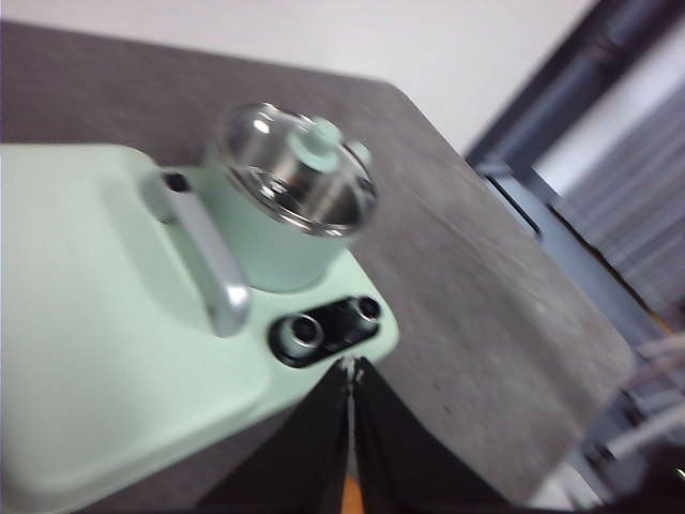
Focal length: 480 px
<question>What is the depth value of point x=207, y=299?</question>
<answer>35.0 centimetres.</answer>
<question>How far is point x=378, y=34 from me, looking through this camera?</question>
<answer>98.6 centimetres.</answer>
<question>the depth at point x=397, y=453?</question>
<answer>7.8 centimetres.</answer>
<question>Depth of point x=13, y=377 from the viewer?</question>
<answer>26.2 centimetres.</answer>
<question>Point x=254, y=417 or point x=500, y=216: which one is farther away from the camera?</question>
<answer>Point x=500, y=216.</answer>
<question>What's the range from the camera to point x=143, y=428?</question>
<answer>27.9 centimetres.</answer>
